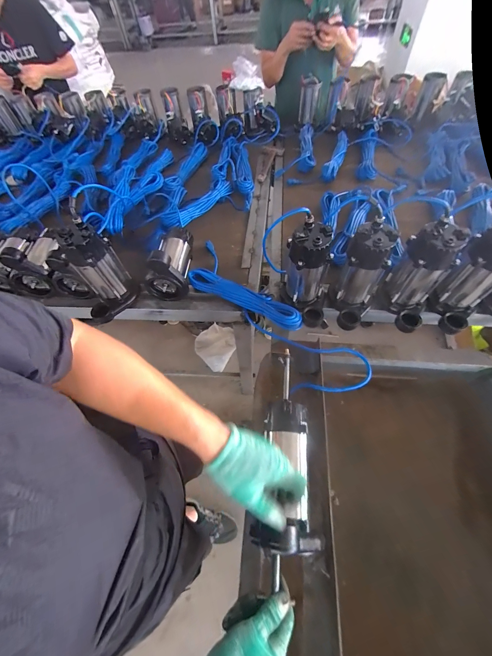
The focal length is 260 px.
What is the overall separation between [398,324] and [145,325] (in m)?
1.430

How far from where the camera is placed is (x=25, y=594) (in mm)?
169

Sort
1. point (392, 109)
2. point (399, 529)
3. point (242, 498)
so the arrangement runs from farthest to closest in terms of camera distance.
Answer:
point (392, 109)
point (399, 529)
point (242, 498)

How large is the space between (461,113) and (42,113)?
1.878 meters

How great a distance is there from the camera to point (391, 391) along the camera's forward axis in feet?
2.464

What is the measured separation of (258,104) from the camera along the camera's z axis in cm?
114.0

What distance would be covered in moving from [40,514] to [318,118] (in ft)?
5.376

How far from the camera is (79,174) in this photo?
1.133 metres

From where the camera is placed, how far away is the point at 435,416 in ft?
2.222

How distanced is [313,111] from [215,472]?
1.537 m

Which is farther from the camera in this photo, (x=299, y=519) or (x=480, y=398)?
(x=480, y=398)

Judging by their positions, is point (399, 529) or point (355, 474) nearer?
point (399, 529)

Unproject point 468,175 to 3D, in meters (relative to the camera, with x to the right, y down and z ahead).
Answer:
(0.783, -0.536, 0.903)

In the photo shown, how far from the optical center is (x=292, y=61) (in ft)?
3.599

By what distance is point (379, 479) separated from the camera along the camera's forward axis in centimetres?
68.8

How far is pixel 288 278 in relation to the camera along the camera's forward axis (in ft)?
2.402

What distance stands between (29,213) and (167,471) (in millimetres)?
1128

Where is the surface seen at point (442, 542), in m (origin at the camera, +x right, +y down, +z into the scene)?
(0.429, 0.467, 0.560)

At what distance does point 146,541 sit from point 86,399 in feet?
0.632

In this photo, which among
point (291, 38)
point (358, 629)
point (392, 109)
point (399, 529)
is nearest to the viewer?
point (358, 629)

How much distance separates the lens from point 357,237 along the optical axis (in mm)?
558

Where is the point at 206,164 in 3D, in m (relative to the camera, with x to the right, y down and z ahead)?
(-0.177, -0.741, 1.159)

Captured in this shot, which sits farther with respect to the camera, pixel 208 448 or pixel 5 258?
pixel 5 258
